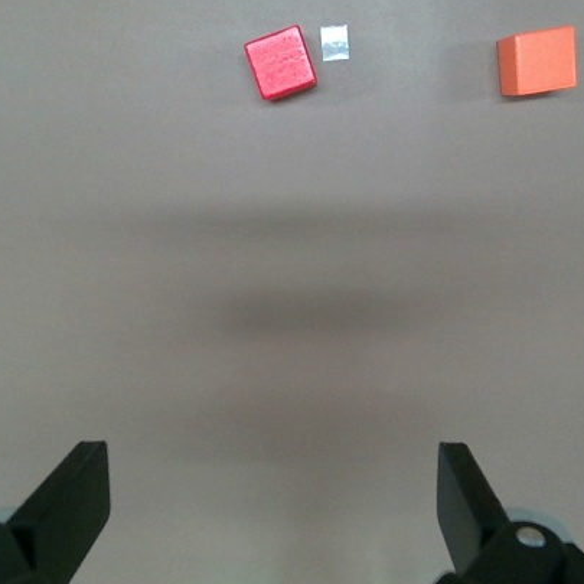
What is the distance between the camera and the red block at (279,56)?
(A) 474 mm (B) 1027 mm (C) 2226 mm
A
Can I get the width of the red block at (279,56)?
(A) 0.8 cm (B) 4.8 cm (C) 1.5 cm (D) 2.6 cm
B
